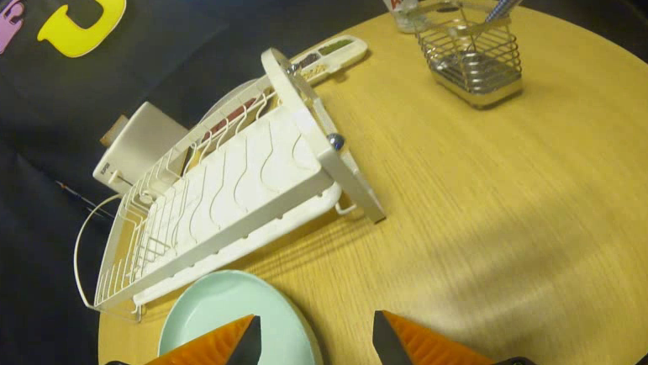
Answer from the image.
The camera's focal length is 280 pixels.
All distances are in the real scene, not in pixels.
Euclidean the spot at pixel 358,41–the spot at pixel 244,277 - 469mm
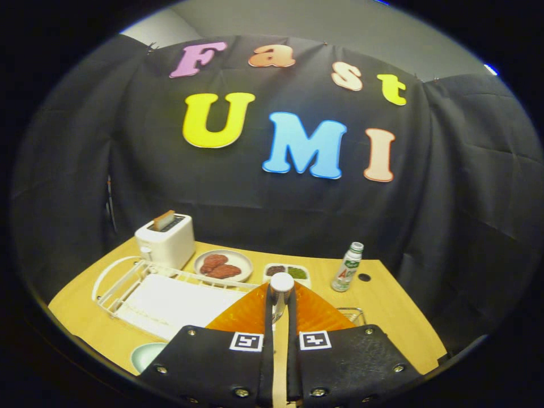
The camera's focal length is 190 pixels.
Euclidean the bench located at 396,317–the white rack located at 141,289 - 738mm
